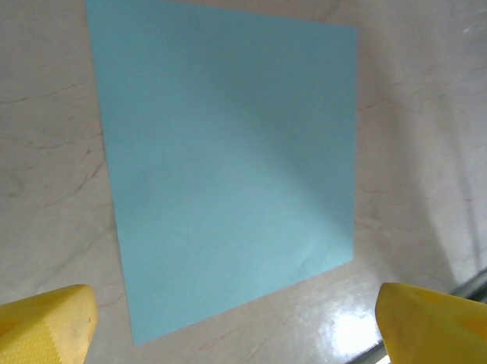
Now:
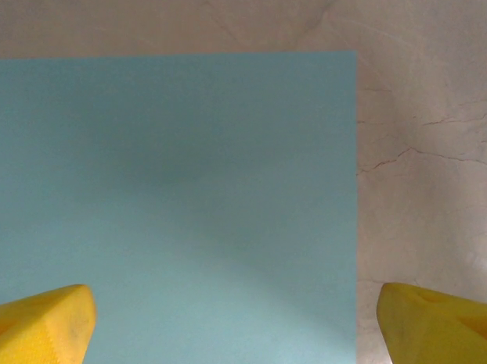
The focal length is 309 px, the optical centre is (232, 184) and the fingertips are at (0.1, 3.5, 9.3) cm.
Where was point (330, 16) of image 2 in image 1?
[344, 3]
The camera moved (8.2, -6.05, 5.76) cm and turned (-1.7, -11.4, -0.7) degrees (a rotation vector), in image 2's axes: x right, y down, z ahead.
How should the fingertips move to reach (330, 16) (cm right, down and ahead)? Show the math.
In image 1: (344, 3)
Lens distortion: small
With the camera's turn undone = (344, 3) rotated by (1.7, 11.4, 0.7) degrees = (426, -27)
Parallax in x = 426 - 330 = 96 px
Pixels from centre = 426 - 232 = 194 px
Depth = (focal length × move right - pixels from centre × move ahead) / parallax = (309 × 8.2 - 194 × 5.76) / 96 = (2533.8 - 1117.44) / 96 = 1416.36 / 96 = 14.8 cm
Right of the camera ≈ 4.7 cm
Down from the camera ≈ -8.3 cm
From the fingertips = (right, down, depth) - fingertips = (4.7, -8.3, 14.8) - (0.1, 3.5, 9.3) = (4.6, -11.8, 5.5) cm
Is that point where the fingertips would close? no
